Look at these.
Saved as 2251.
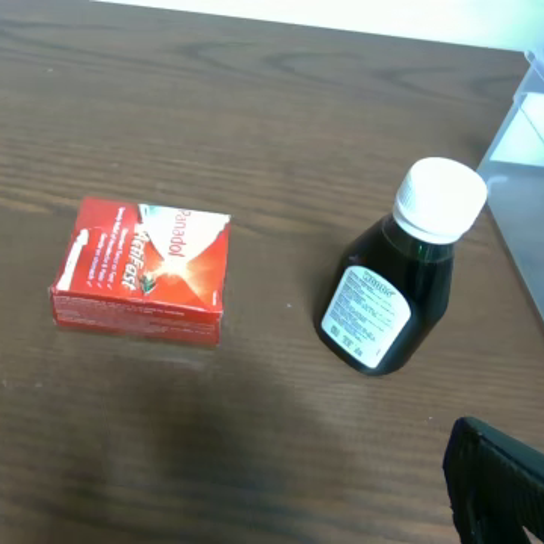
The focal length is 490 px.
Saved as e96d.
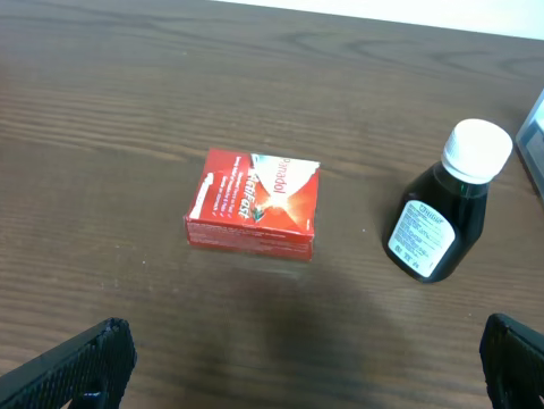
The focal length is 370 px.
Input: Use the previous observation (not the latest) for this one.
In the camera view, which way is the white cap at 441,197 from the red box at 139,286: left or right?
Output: right
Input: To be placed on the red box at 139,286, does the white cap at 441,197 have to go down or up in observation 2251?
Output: down
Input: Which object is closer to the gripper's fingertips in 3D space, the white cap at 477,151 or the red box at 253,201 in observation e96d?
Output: white cap
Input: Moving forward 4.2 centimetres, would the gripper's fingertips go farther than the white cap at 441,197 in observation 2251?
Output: No
